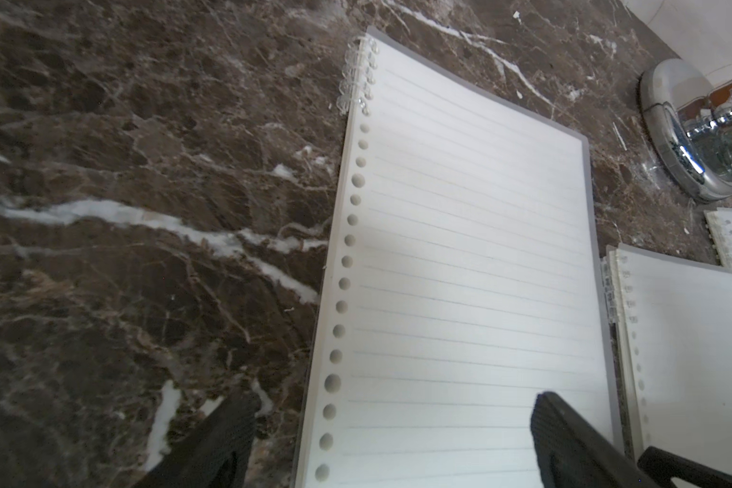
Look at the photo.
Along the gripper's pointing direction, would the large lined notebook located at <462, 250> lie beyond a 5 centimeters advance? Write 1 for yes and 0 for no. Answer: 1
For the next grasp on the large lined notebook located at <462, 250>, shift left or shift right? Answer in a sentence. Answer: Relative to the end effector, the large lined notebook located at <462, 250> falls on the right.
